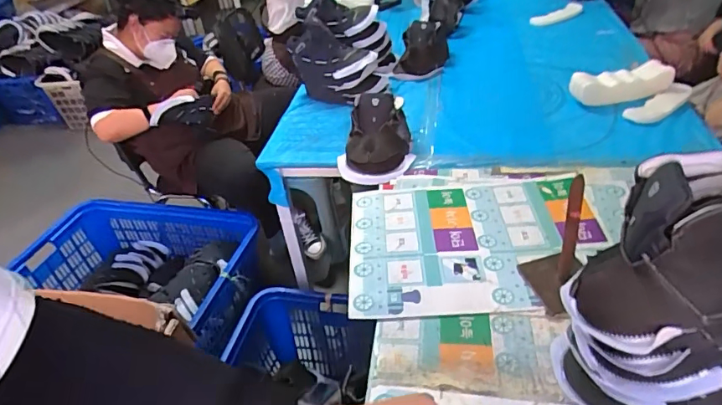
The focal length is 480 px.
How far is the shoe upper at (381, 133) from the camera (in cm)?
127.5
